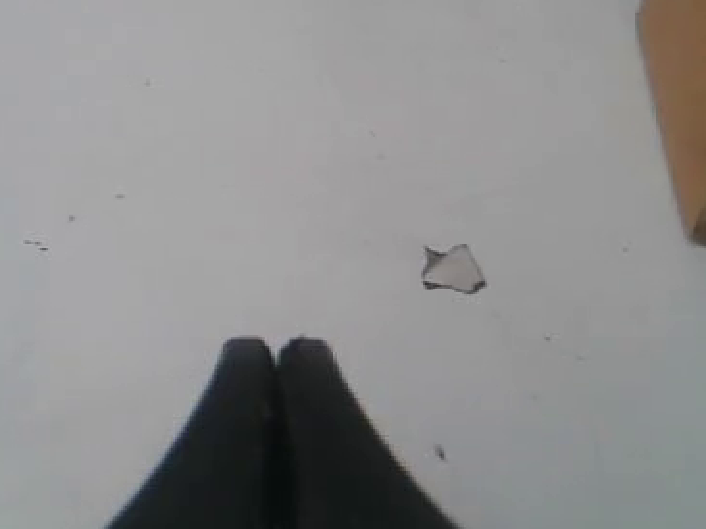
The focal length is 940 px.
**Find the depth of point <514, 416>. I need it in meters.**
0.281

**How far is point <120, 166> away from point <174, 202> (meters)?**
0.028

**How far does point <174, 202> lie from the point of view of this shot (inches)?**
12.9

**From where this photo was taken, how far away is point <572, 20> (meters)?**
0.427

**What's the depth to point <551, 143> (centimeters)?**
36.7

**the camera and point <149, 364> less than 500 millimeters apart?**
Yes

